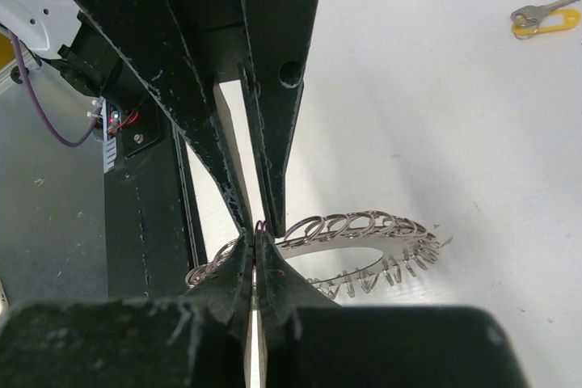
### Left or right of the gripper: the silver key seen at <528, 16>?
right

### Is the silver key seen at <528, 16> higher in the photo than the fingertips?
yes

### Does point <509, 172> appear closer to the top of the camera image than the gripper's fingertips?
yes

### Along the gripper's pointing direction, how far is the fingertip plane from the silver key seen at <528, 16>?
25.4 centimeters

